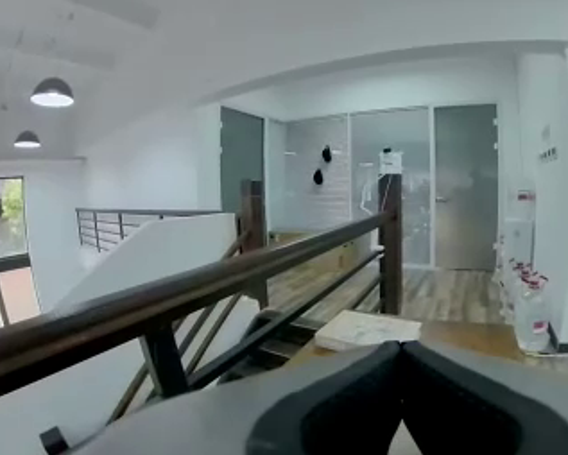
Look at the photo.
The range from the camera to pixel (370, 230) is one hundred forty-six centimetres.
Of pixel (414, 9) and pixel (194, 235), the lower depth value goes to pixel (414, 9).
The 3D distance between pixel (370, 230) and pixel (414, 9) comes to one hundred sixty-six centimetres.
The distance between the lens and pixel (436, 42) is one hundred forty-three centimetres.
